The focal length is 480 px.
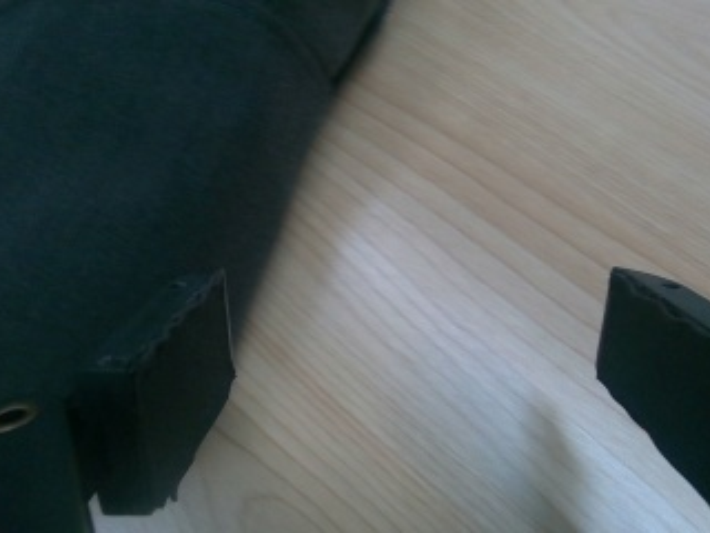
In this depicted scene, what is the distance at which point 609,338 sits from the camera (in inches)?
3.67

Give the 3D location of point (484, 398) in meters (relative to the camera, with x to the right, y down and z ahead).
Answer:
(0.036, 0.037, 0.134)

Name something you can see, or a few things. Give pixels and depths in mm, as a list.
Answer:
- cloth (69, 200): 122 mm

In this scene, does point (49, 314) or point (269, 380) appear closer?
point (49, 314)

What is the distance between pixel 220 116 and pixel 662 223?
0.459 ft

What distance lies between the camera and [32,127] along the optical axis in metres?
0.128

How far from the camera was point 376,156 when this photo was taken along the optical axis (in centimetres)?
18.6

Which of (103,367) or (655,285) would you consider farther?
(655,285)

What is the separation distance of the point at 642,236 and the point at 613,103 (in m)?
0.061

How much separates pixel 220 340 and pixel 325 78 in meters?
0.111

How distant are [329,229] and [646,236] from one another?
0.104 m

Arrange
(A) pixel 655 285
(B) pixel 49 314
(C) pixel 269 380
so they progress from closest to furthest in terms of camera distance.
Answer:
(A) pixel 655 285
(B) pixel 49 314
(C) pixel 269 380

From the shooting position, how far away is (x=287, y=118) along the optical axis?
152 millimetres

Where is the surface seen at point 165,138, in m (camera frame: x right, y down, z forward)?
(-0.050, -0.034, 0.129)

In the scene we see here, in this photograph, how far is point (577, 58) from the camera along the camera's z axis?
0.195 metres

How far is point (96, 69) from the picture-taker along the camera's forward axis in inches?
5.13

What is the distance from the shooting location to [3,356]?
11.1 cm

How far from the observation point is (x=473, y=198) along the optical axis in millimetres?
168
